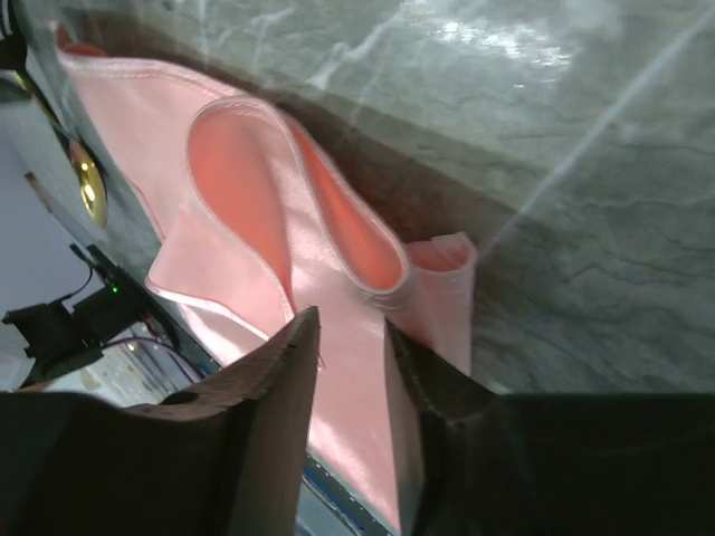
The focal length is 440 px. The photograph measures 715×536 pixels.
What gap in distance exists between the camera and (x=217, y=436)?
0.174 feet

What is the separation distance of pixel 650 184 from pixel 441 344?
0.070 m

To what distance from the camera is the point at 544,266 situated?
9.6cm

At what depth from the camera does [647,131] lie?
0.222 ft

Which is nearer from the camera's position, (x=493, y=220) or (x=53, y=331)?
(x=493, y=220)

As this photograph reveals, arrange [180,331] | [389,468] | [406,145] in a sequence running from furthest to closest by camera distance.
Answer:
[180,331], [389,468], [406,145]

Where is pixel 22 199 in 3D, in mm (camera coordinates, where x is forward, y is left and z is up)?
(680, 538, 104)

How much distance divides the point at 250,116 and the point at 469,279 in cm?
7.9

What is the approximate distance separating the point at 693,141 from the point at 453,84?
0.042 metres

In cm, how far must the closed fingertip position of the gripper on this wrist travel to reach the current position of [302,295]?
4.1

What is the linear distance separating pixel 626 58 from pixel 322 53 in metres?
0.067

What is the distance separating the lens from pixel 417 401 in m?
0.074

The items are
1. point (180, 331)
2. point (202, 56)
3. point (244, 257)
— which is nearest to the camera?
point (202, 56)

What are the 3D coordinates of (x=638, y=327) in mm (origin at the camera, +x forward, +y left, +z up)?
(88, -55, -13)

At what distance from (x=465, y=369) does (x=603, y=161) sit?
79mm

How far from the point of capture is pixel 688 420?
0.032m

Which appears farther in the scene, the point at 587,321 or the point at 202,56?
the point at 202,56

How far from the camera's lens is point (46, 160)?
1.575 ft

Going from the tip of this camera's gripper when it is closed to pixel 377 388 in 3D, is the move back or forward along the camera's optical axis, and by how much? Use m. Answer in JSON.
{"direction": "forward", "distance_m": 0.043}

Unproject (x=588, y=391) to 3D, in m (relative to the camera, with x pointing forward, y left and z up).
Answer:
(0.108, -0.055, -0.031)

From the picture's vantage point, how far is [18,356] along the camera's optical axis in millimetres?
459

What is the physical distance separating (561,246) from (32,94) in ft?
1.121

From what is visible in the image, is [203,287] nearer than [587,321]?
No

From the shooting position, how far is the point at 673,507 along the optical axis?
0.029 m

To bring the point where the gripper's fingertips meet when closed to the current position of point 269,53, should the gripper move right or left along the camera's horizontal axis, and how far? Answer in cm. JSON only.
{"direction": "left", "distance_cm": 2.1}

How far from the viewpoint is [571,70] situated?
0.070 metres

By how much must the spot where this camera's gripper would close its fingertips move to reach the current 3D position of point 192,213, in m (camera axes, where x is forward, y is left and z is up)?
(0.075, 0.084, 0.045)
